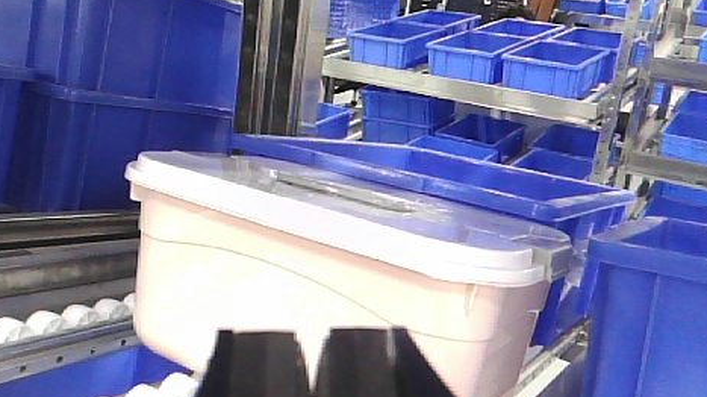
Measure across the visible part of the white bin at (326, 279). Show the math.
Actual span: about 28.5 cm
Opposite edges: (140, 249), (536, 314)
Apparent span = sqrt((536 - 140)^2 + (314 - 249)^2) = 401 px
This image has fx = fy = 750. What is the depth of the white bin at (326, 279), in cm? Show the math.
Depth = focal length * actual span / apparent span = 750 * 28.5 / 401 = 53.3 cm
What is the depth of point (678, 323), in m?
0.464
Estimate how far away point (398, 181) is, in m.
0.654
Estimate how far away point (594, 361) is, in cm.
51.0
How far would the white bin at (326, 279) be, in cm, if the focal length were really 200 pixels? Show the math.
Depth = focal length * actual span / apparent span = 200 * 28.5 / 401 = 14.2 cm
